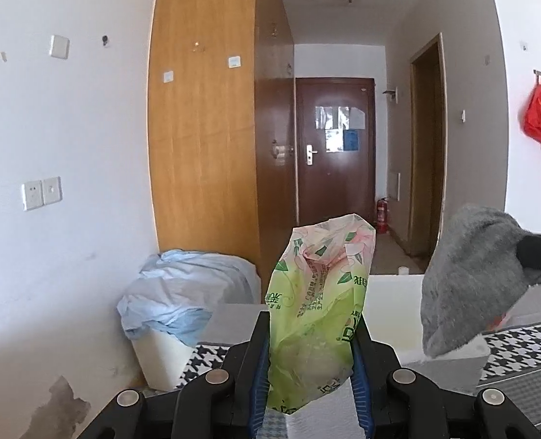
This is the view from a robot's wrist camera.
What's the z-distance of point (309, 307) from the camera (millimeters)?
103 millimeters.
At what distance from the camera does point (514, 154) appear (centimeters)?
It's about 109.4 centimeters away.
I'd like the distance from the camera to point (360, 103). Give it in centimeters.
The camera is 354.9 centimeters from point (360, 103).
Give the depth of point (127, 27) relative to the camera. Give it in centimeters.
112.0 centimeters, roughly.
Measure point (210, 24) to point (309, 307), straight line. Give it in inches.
My estimate is 63.4 inches.
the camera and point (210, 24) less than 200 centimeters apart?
Yes
